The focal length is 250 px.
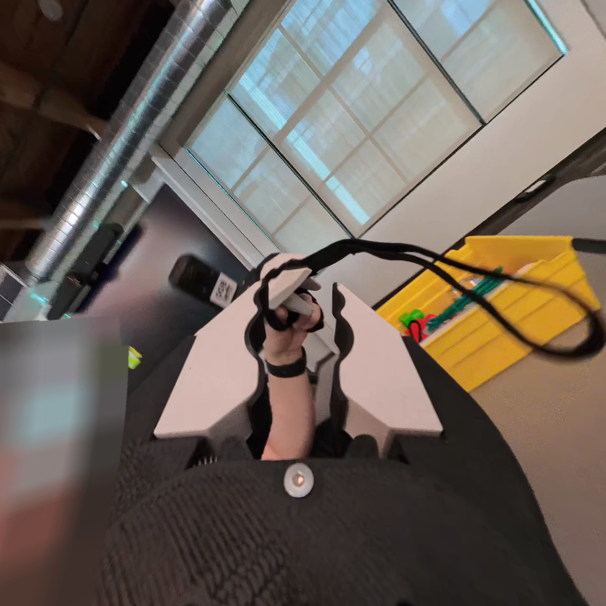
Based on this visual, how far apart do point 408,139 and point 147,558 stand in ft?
10.36

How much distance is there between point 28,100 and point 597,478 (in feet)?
10.43

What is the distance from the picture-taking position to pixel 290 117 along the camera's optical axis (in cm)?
260.8

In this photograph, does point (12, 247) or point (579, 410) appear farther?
point (12, 247)

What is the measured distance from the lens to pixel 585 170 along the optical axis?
6.582ft

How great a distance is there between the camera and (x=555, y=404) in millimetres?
263

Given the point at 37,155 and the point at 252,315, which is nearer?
the point at 252,315

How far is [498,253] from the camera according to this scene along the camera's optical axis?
41.6 centimetres

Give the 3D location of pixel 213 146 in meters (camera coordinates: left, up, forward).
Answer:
(0.985, 1.718, 2.798)

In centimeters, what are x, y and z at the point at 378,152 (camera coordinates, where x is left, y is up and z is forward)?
(-76.7, 152.9, 258.0)

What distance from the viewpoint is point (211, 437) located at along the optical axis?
63 millimetres

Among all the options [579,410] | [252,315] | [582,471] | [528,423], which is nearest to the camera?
[252,315]

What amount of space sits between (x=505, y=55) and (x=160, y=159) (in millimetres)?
3285

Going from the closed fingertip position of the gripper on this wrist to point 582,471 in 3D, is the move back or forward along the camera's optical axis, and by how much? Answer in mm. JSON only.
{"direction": "forward", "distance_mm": 58}

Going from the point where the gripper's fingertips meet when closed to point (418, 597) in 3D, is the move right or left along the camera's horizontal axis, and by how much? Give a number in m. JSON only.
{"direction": "right", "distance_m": 0.019}

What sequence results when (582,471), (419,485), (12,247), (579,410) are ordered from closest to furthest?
(419,485)
(582,471)
(579,410)
(12,247)

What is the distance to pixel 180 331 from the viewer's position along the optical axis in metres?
1.73

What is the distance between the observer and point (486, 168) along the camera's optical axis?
7.941 feet

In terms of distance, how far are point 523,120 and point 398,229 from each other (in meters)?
1.35

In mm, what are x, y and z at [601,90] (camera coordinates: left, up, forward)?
(-2506, 1785, 2135)

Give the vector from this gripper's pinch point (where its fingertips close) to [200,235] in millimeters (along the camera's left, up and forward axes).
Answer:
(601, 382, 1346)

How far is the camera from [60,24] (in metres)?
1.86

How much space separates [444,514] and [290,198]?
10.000 ft

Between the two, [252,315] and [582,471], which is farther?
[582,471]

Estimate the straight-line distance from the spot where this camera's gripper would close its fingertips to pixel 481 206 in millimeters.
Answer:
3095

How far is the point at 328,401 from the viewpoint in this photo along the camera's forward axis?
0.60m

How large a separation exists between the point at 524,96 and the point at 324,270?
233.8 centimetres
